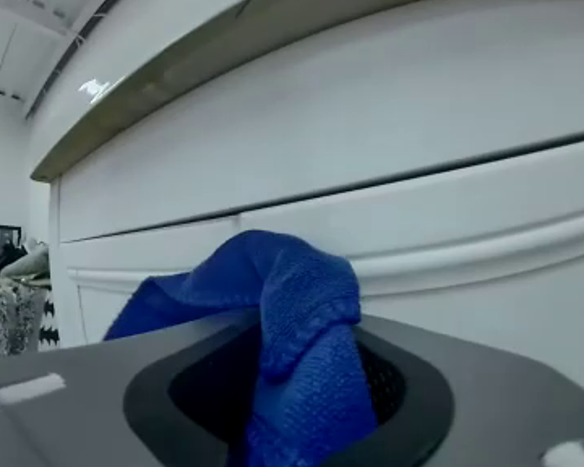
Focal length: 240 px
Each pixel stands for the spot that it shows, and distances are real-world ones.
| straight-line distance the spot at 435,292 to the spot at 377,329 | 34 mm |
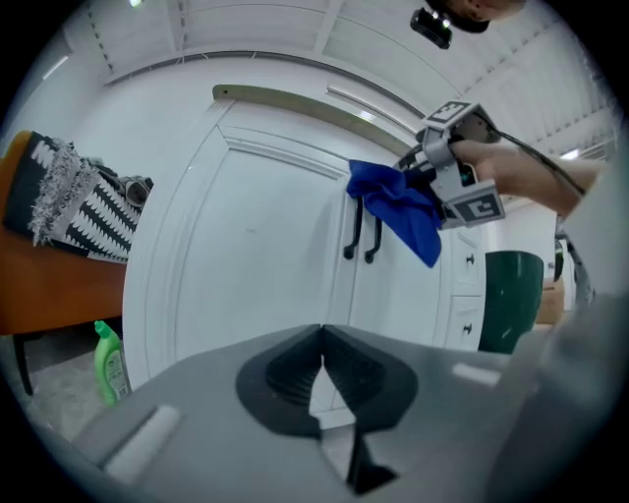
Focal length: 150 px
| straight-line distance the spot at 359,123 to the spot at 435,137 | 205 mm |
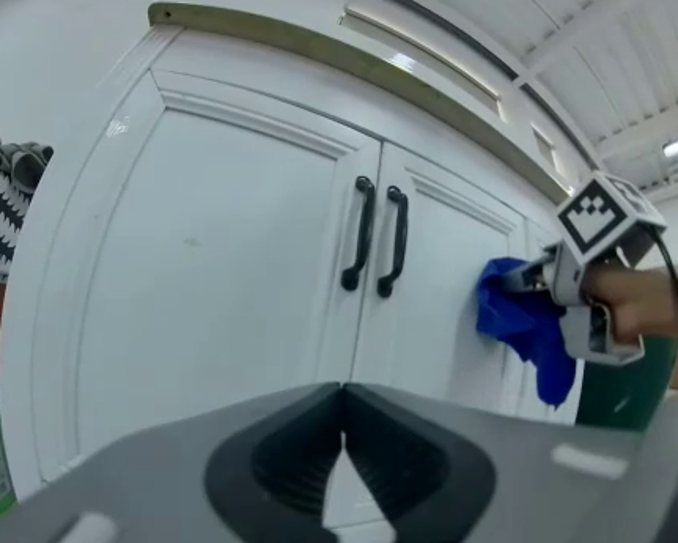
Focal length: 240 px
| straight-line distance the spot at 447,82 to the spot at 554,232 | 370 mm |
